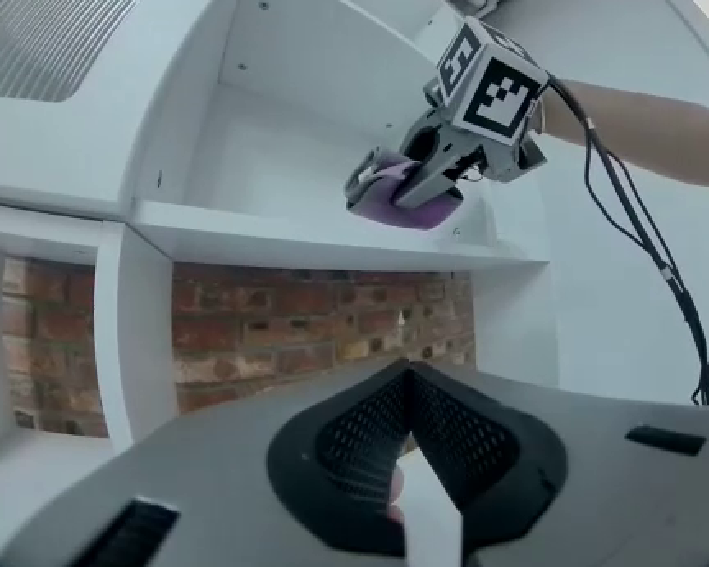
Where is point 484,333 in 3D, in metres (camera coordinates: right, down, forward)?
(0.367, 0.158, 0.657)

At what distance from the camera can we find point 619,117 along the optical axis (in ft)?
0.375

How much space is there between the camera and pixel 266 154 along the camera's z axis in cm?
40.4

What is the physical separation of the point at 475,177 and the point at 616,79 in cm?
85.9

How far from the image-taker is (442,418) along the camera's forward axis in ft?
0.277

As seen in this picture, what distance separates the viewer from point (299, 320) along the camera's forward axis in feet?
1.679

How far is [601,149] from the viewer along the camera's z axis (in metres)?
0.112

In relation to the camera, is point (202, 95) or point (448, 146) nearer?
point (448, 146)

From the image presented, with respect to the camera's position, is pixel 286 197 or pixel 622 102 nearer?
pixel 622 102

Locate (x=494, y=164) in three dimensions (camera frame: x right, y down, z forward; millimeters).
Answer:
(124, -106, 181)

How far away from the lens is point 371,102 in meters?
0.402

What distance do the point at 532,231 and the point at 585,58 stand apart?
0.838 metres

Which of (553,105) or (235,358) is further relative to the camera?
(235,358)

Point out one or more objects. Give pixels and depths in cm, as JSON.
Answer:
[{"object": "cloth", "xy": [401, 204], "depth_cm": 25.6}, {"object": "shelf board", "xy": [265, 240], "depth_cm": 18.6}]

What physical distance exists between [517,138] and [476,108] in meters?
0.054

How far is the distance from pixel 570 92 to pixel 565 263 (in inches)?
19.53

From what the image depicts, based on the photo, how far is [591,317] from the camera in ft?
1.376

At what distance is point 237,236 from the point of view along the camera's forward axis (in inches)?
6.79
